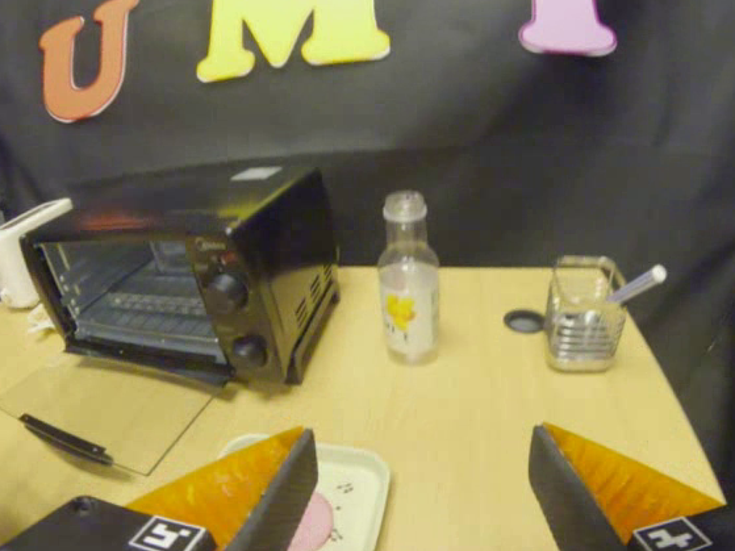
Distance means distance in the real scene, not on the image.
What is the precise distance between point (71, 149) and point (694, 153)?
1.252 m

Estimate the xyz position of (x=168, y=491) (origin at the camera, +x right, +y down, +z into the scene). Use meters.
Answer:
(-0.057, 0.066, 0.094)

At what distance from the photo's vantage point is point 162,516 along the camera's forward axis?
81mm

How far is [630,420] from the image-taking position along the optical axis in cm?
31.7

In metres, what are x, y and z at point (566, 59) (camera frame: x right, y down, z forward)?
(0.302, -0.389, 0.537)

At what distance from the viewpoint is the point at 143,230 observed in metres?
0.357

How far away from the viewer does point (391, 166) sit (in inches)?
26.47

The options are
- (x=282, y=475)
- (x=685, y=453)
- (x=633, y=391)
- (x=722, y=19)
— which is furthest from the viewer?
(x=722, y=19)

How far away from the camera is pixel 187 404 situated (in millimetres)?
412

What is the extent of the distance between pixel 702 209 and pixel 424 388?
2.087 feet

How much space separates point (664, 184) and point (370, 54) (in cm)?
56.0

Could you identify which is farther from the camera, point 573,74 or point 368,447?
point 573,74

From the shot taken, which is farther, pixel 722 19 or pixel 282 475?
pixel 722 19

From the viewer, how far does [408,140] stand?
0.649m

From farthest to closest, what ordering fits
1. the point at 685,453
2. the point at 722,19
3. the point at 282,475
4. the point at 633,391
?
1. the point at 722,19
2. the point at 633,391
3. the point at 685,453
4. the point at 282,475

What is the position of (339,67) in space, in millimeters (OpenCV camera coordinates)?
(-54, -380, 614)

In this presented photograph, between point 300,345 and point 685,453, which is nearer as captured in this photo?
point 685,453

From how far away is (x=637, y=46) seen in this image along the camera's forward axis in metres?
0.496

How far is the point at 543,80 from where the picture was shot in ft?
1.843

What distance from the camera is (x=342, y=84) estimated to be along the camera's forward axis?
62.7 centimetres

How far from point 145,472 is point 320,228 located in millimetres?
373

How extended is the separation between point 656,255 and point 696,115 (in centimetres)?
30.8

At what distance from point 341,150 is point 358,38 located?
0.217 metres
